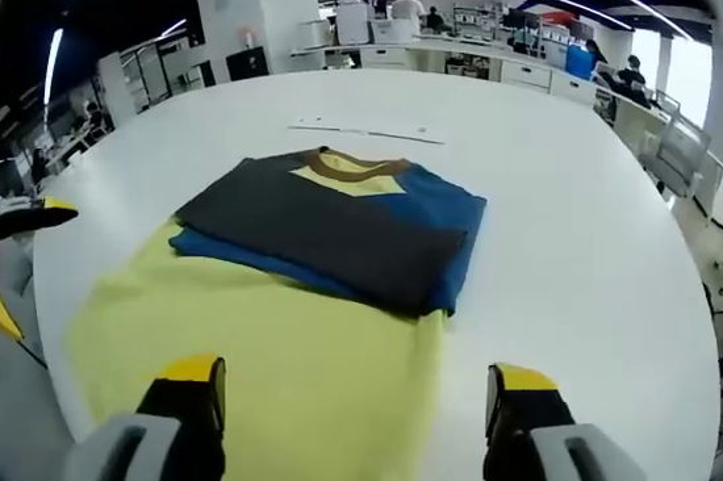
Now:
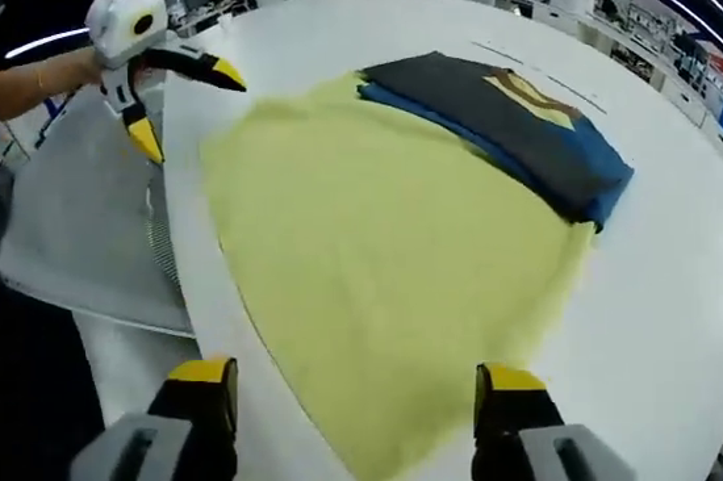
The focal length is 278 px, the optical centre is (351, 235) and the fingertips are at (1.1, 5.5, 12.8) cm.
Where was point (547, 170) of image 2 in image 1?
[369, 274]
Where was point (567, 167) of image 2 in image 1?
[397, 251]
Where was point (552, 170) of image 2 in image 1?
[376, 271]
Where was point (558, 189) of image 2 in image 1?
[387, 293]
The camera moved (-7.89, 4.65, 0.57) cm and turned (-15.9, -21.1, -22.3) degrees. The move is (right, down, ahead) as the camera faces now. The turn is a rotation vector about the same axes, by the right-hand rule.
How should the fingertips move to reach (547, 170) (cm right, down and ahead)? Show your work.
Match in image 1: (369, 274)
Lens distortion: too large to triangulate
Depth by eye ≈ 19.4 cm
Right of the camera ≈ 17.1 cm
Down from the camera ≈ -5.7 cm
Offset = (right, down, depth) − fingertips = (17.1, -5.7, 19.4) − (1.1, 5.5, 12.8) = (16.0, -11.2, 6.6) cm
Would the fingertips close on that exact spot? no
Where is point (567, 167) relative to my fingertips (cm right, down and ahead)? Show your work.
Match in image 1: (397, 251)
Lens distortion: too large to triangulate
Depth by eye ≈ 19.3 cm
Right of the camera ≈ 19.8 cm
Down from the camera ≈ -6.2 cm
Offset = (right, down, depth) − fingertips = (19.8, -6.2, 19.3) − (1.1, 5.5, 12.8) = (18.7, -11.7, 6.5) cm
Would the fingertips close on that exact spot? no
